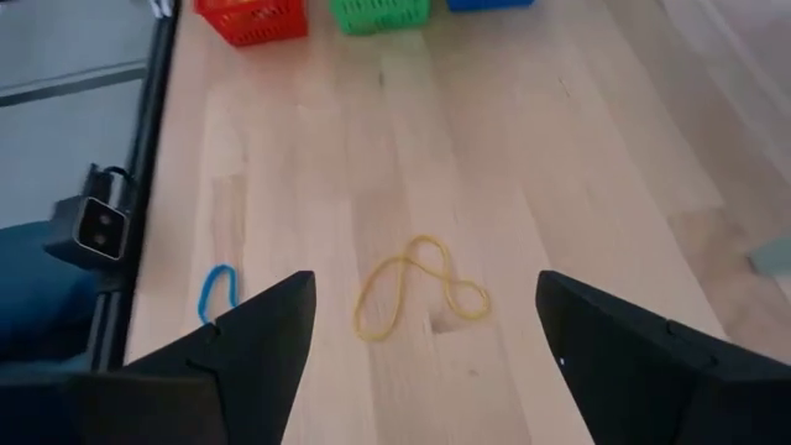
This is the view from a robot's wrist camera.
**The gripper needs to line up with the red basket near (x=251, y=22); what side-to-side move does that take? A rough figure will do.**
left 16 centimeters

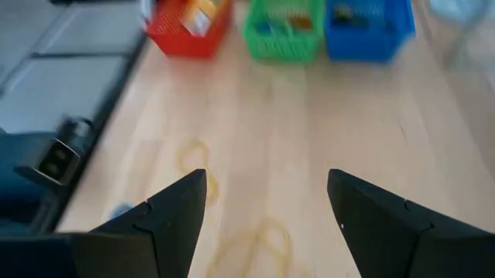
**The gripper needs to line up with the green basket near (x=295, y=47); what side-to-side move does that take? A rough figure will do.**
right 6 centimeters

